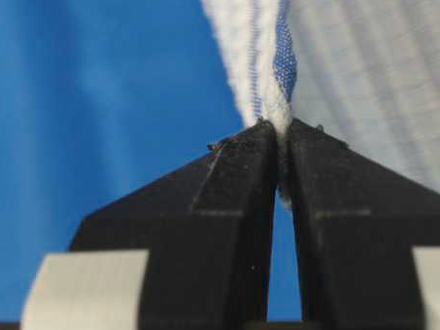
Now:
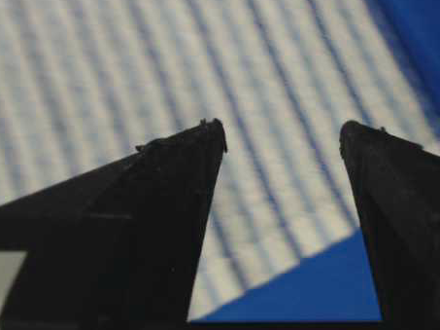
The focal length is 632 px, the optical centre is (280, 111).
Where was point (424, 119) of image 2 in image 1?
out of view
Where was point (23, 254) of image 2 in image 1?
on the gripper
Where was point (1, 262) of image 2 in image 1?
on the gripper
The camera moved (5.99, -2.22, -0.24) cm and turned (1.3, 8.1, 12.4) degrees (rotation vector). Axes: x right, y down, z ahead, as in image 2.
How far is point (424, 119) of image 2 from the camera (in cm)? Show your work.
Match in image 1: out of view, so can't triangulate
Depth by eye: about 28.6 cm
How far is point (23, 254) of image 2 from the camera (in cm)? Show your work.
Match in image 1: it moves with the camera, so can't triangulate
Depth by eye: about 7.8 cm
